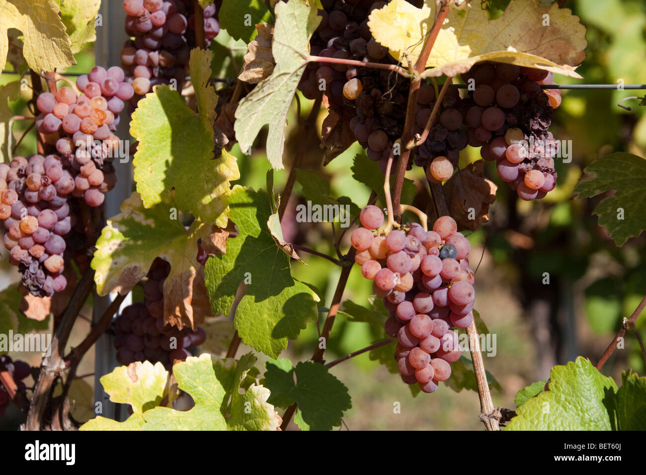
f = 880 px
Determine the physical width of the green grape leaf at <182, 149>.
3.0 inches
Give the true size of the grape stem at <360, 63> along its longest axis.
2.7 inches
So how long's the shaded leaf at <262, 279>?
5.3 inches
